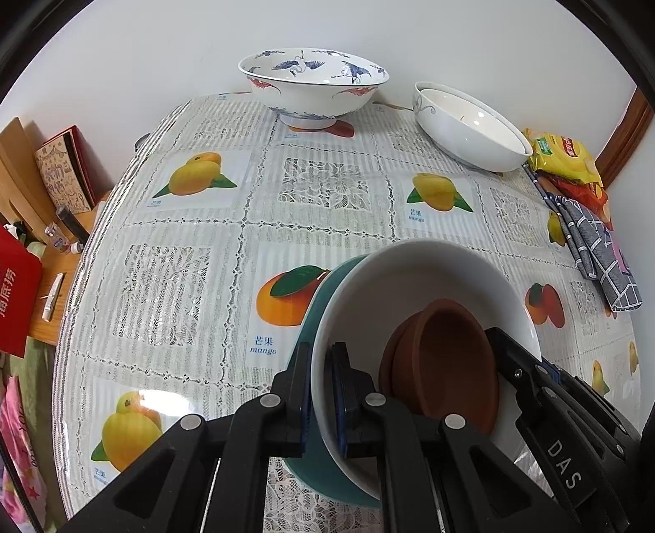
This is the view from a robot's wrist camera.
Question: Determine whether the nested white bowls @ (x=469, y=128) or the brown bowl @ (x=442, y=362) is closer to the camera. Answer in a sentence.
Answer: Pretty sure it's the brown bowl.

Question: how far away is the crane bowl @ (x=312, y=84) from the teal plate @ (x=323, y=287)
Tell me briefly.
Answer: About 19.1 cm apart.

Question: What's the distance from my viewpoint to the teal plate @ (x=323, y=287)? Tell me briefly.
Answer: Approximately 13.8 cm.

Question: distance camera the white bowl @ (x=415, y=279)
Answer in a sentence.
Answer: I'd say 13.0 cm.

Question: In this image, which is closer: the crane bowl @ (x=312, y=84) or point (x=447, y=183)? Answer in a sentence.
Answer: The crane bowl @ (x=312, y=84) is nearer the lens.

Question: how far behind point (x=323, y=348), depth-wise, is point (x=370, y=73)? Tell me briefly.
Answer: Something like 18.0 cm.

